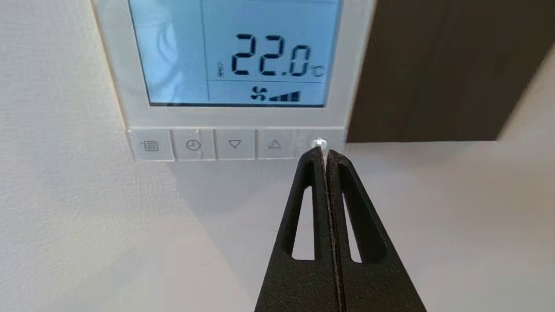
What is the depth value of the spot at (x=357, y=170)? Around 17.1 cm.
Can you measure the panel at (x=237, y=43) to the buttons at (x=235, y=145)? Roughly 4.0 cm in a straight line.
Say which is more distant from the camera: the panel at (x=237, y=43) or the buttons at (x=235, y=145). The farther one is the buttons.
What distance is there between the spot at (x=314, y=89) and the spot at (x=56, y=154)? Around 11.3 cm.
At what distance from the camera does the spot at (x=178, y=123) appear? Estimated at 12.8 cm.
